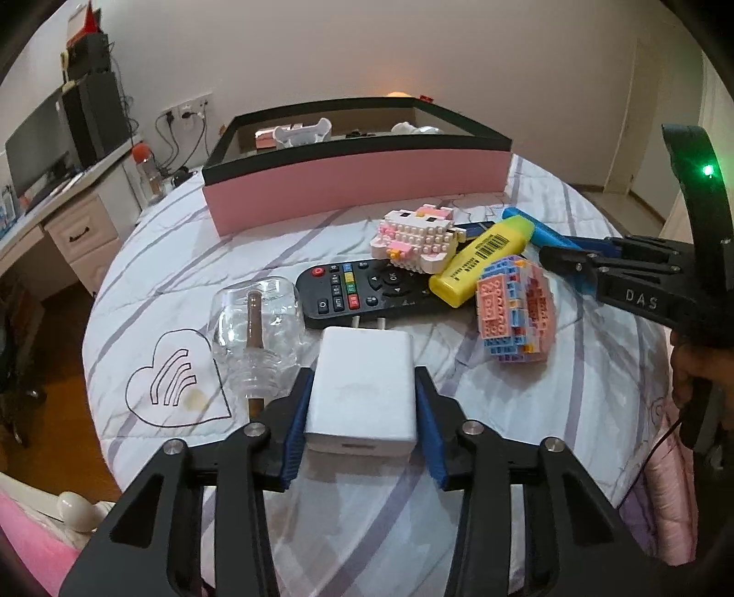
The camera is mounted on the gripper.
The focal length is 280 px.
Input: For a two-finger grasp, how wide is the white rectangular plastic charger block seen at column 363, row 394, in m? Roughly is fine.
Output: 0.04
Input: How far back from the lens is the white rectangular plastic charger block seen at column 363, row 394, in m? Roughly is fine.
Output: 0.10
